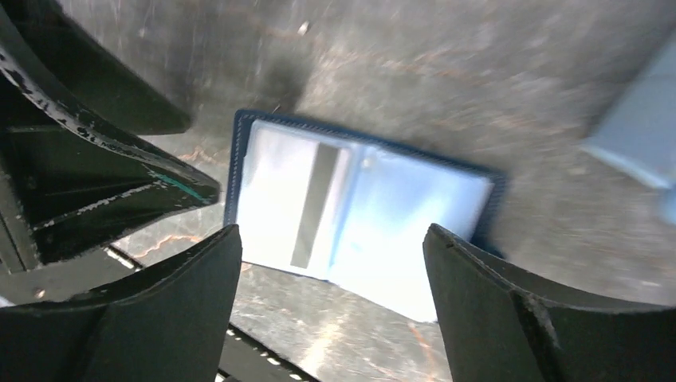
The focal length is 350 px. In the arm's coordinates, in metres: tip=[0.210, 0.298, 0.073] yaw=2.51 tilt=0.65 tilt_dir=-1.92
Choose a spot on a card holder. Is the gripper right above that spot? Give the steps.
Card holder: at (339, 195)
Spot straight below the gripper: (354, 194)
Error right in the image ≈ -0.009 m
Error up in the image ≈ -0.001 m
Image right, in the arm's axes = (cos(yaw), sin(yaw)) = (cos(2.51), sin(2.51)) = (-0.807, 0.590)
Image up, in the arm's axes = (-sin(yaw), cos(yaw)) = (-0.590, -0.807)
Move = error right * image right + error up * image up = -0.009 * (-0.807, 0.590) + (-0.001) * (-0.590, -0.807) = (0.008, -0.005) m
Target = tip + move = (0.210, 0.298) + (0.008, -0.005) = (0.218, 0.293) m
Length of the move = sqrt(0.008^2 + (-0.005)^2) = 0.009 m
Lined up (within 0.02 m)? 0.009 < 0.02, so yes
